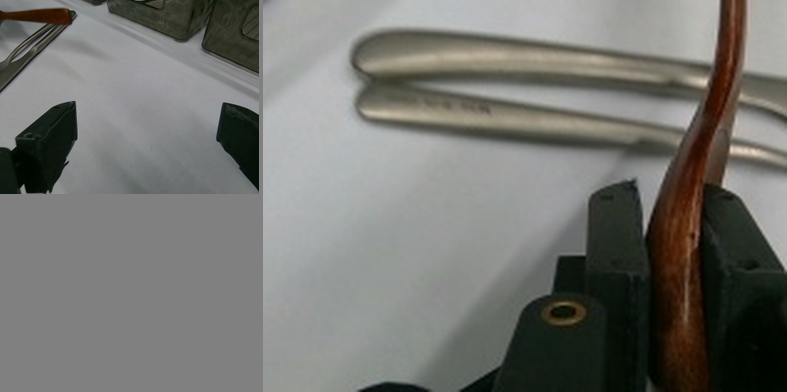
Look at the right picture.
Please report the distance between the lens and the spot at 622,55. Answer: Approximately 163 millimeters.
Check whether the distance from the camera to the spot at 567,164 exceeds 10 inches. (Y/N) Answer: N
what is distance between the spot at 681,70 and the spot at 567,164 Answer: I get 47 millimeters.
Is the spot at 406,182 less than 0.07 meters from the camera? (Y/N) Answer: N
